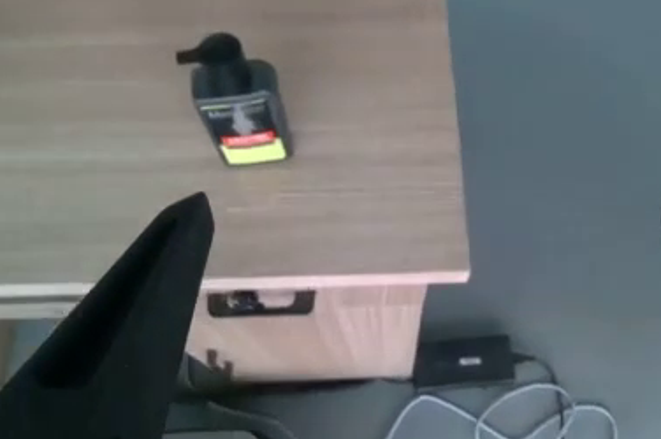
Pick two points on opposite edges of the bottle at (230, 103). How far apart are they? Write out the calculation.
Physical size ~ 6.2 cm
Edge pixels: (200, 115), (276, 86)
Apparent size = sqrt((276 - 200)**2 + (115 - 86)**2) = 81 px
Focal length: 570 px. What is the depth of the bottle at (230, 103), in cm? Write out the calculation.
Depth = focal length * physical size / apparent size = 570 * 6.2 / 81 = 43.6 cm
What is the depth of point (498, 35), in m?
1.512
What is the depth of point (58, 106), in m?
0.544
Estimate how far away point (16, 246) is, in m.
0.485
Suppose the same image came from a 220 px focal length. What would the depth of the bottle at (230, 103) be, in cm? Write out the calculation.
Depth = focal length * physical size / apparent size = 220 * 6.2 / 81 = 16.8 cm
